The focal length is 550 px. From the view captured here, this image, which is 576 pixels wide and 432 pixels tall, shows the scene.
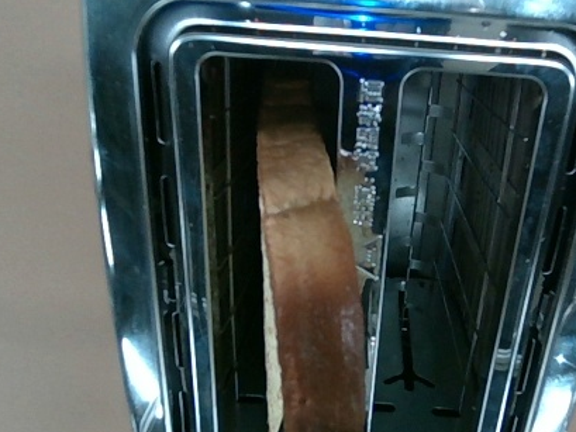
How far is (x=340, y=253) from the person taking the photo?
11.6 cm

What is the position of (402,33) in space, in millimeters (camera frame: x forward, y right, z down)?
(129, 27, -44)

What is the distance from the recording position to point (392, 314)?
0.265m

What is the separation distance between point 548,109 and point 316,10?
64mm

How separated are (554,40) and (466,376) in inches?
4.80

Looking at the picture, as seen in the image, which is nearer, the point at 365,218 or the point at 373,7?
the point at 373,7

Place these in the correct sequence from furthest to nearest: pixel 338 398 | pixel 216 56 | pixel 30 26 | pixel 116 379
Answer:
pixel 116 379 → pixel 30 26 → pixel 216 56 → pixel 338 398

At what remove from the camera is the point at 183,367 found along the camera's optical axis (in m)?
0.181

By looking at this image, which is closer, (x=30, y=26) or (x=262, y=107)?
(x=262, y=107)

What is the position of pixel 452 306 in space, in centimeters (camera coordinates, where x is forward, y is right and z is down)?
(24.0, 7.5, 4.1)

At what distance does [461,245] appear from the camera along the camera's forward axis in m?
0.224

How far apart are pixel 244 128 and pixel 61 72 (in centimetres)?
21.4

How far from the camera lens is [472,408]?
0.182 meters

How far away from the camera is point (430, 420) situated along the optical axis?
20.5 centimetres

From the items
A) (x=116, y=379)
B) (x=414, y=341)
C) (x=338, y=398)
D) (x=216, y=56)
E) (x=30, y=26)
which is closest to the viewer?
(x=338, y=398)

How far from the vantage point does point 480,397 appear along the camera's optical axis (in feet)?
0.573

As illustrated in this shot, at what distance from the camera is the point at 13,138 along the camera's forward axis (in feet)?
1.188

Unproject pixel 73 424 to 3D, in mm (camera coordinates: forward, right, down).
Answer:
(449, -168, 166)

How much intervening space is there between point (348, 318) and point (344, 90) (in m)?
0.058

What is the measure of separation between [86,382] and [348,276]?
37.4cm

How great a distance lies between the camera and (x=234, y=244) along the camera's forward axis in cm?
17.8

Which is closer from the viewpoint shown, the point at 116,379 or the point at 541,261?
the point at 541,261

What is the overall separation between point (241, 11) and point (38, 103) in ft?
0.844
